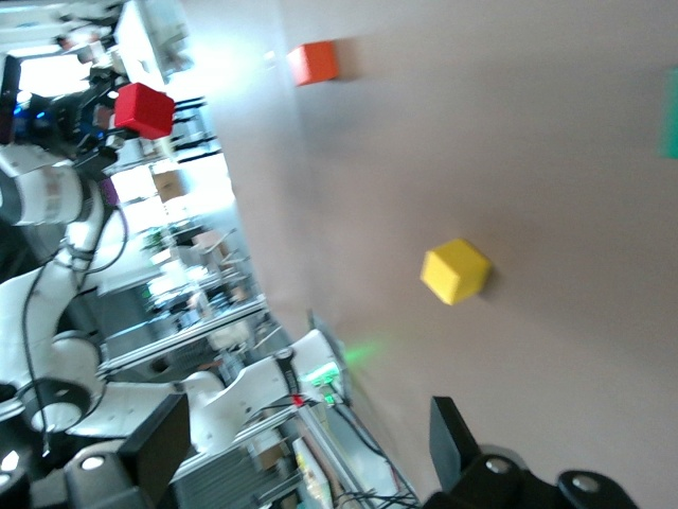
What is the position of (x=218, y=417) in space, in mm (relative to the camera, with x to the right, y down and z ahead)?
(-277, 363, 921)

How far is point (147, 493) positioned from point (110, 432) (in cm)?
80.8

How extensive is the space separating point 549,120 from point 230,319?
1344mm

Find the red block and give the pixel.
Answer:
[143,110]

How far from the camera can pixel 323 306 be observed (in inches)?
39.69

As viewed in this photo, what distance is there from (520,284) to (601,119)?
17.8 cm

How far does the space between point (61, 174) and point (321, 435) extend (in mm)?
1009

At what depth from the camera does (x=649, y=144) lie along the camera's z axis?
0.27 meters

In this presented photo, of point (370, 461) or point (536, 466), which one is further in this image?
point (370, 461)

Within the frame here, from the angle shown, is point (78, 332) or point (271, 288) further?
point (271, 288)

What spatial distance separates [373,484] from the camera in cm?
111.8

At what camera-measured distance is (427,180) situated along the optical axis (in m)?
0.48

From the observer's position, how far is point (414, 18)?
41.0cm

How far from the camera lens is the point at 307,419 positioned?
1.29m

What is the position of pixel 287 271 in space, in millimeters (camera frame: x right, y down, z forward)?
(-155, 45, 1180)

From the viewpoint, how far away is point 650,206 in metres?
0.28

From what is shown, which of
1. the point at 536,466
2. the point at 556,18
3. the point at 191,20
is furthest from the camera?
the point at 191,20

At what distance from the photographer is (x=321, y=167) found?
73.4cm
